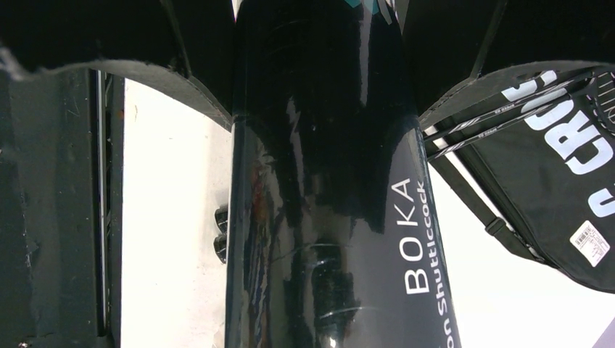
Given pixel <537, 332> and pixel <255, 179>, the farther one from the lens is pixel <537, 332>.
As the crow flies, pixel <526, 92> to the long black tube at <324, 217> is 34.2 centimetres.
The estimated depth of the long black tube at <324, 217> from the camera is 7.8 centimetres.
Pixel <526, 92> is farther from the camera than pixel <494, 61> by 26.3 centimetres.
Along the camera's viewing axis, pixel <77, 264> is 34.0 centimetres out.
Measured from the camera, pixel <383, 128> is 8.8 centimetres away.
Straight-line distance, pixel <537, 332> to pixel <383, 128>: 56.2 centimetres.
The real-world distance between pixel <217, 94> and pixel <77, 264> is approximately 36.1 centimetres.
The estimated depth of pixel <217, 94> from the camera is 8.9 centimetres.
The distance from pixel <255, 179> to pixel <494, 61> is 6.1 centimetres.
